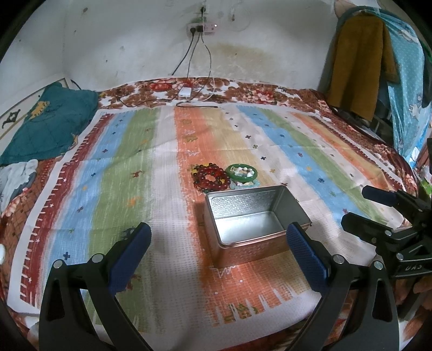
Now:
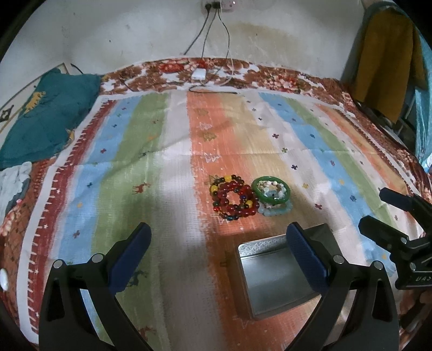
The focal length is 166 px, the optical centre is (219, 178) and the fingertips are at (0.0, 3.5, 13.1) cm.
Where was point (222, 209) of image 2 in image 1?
[200, 185]
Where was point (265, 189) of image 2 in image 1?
[236, 171]
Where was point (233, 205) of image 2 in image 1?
[209, 181]
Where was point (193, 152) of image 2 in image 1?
[178, 149]
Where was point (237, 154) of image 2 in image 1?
[214, 150]
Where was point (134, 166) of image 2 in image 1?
[131, 159]
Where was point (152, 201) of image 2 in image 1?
[146, 182]
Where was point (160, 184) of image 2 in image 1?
[152, 171]
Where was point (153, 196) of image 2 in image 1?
[146, 179]
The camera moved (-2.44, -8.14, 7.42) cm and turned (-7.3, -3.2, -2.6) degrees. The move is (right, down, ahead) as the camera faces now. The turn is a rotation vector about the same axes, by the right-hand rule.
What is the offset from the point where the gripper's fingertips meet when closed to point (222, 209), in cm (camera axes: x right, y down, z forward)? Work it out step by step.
Same point in image 1: (200, 185)
Lens distortion: small
With the camera's turn undone = (200, 185) rotated by (7.3, 3.2, 2.6) degrees = (209, 163)
Shift in y = 163 − 209 = -46 px
Pixels from centre = 163 − 178 = -15 px
Depth = (focal length × move down − pixels from centre × move ahead) / shift = (166 × (-8.14) − (-15) × 7.42) / (-46) = (-1351.24 − (-111.3)) / (-46) = -1239.94 / (-46) = 27.0 cm
Right of the camera ≈ 0.6 cm
Down from the camera ≈ 5.2 cm
From the fingertips = (right, down, depth) − fingertips = (0.6, 5.2, 27.0) − (0.0, 3.5, 13.1) = (0.6, 1.7, 13.9) cm
Would closing now pinch that exact spot? no
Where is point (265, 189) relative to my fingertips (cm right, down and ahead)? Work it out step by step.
Same point in image 1: (236, 171)
Lens distortion: small
With the camera's turn undone = (236, 171) rotated by (7.3, 3.2, 2.6) degrees = (247, 150)
Shift in y = 150 − 189 = -39 px
Pixels from centre = 150 − 178 = -28 px
Depth = (focal length × move down − pixels from centre × move ahead) / shift = (166 × (-8.14) − (-28) × 7.42) / (-39) = (-1351.24 − (-207.76)) / (-39) = -1143.48 / (-39) = 29.3 cm
Right of the camera ≈ 8.5 cm
Down from the camera ≈ 2.1 cm
From the fingertips = (right, down, depth) − fingertips = (8.5, 2.1, 29.3) − (0.0, 3.5, 13.1) = (8.5, -1.4, 16.2) cm
Would closing now pinch that exact spot? no
